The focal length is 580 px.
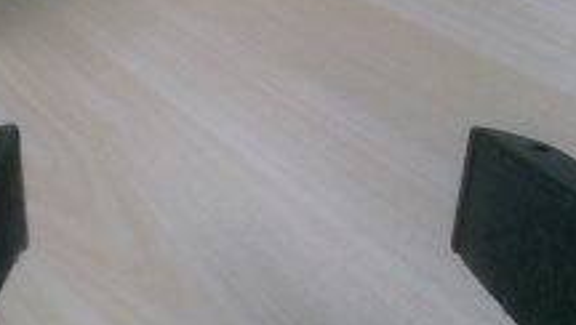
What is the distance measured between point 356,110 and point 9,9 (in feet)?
0.535

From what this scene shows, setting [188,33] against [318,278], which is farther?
[188,33]

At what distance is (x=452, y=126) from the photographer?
0.615ft

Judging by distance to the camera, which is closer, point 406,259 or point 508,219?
point 508,219

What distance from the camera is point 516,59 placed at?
0.200 metres

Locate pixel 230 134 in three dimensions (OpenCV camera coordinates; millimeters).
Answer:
(-19, -9, 193)

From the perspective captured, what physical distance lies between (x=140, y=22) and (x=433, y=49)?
0.112 metres

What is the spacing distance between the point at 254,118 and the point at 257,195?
30mm

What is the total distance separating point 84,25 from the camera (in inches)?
9.08

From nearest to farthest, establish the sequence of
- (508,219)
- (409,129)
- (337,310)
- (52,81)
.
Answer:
(508,219), (337,310), (409,129), (52,81)

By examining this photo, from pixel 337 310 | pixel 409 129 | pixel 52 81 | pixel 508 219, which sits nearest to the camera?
pixel 508 219

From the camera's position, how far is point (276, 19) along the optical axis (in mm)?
221

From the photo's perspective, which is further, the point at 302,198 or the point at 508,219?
the point at 302,198

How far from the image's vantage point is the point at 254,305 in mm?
160

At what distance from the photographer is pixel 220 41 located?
0.218 metres

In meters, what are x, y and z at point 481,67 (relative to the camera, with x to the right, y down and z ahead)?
(0.061, -0.031, 0.199)

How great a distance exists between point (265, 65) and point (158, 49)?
44 millimetres

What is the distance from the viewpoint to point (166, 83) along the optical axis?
0.208 meters

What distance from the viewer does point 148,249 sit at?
0.563 ft

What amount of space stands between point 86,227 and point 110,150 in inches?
1.16

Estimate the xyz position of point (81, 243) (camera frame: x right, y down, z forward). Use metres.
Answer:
(-0.064, 0.026, 0.174)

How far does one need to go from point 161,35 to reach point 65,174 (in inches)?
2.70

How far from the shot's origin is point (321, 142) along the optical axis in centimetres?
18.8
